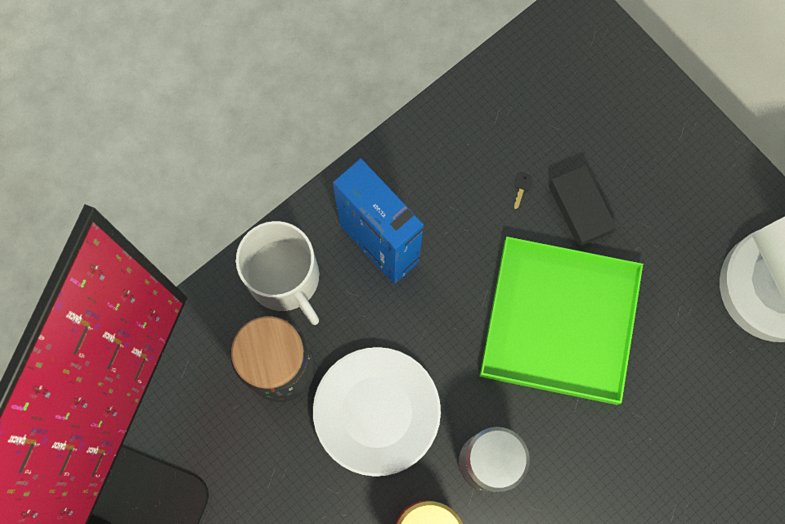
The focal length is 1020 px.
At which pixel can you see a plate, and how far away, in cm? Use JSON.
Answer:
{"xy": [376, 411], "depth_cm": 118.1}

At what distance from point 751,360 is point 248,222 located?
1229 millimetres

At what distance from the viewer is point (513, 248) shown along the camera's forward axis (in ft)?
4.021

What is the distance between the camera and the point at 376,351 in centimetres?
118.0

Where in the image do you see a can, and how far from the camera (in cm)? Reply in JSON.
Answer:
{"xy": [494, 460], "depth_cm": 105.4}

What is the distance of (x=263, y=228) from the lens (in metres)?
1.151

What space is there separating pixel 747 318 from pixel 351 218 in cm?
47.2

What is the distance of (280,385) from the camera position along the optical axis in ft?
3.456

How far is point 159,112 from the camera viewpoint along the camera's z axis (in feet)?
7.291

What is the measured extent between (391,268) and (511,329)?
0.553ft

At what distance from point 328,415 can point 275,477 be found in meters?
0.093

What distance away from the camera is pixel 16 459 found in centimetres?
76.4

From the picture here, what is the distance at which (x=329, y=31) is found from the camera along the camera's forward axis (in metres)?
2.265

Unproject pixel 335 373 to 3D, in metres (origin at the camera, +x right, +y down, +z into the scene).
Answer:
(-0.066, 0.129, 1.177)

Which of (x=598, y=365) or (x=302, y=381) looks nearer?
(x=302, y=381)

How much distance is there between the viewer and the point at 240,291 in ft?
3.990

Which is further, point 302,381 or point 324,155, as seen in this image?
point 324,155

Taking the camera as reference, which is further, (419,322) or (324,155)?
(324,155)

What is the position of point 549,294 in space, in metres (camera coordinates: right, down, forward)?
(0.186, 0.038, 1.213)
